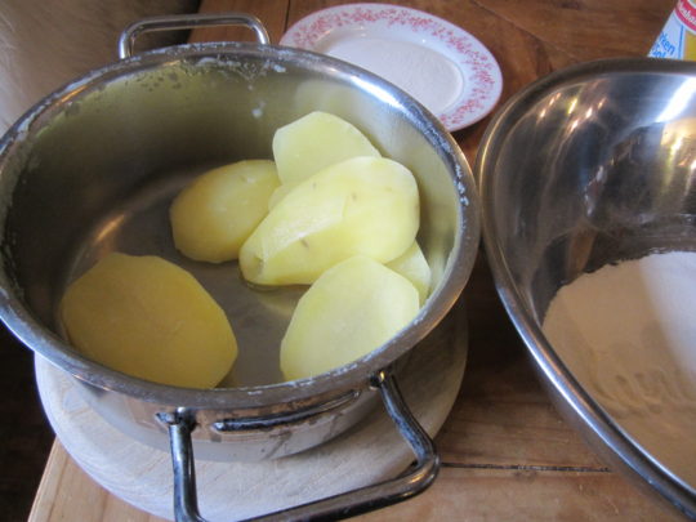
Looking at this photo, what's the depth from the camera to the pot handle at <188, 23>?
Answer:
0.521 meters.
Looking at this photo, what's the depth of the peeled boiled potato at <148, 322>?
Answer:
0.457 meters.
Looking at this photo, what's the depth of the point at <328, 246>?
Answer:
0.481 meters.
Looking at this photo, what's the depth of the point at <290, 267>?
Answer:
0.493 meters.
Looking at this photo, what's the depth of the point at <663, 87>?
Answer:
0.553 meters.
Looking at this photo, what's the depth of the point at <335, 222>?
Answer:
0.474 meters.
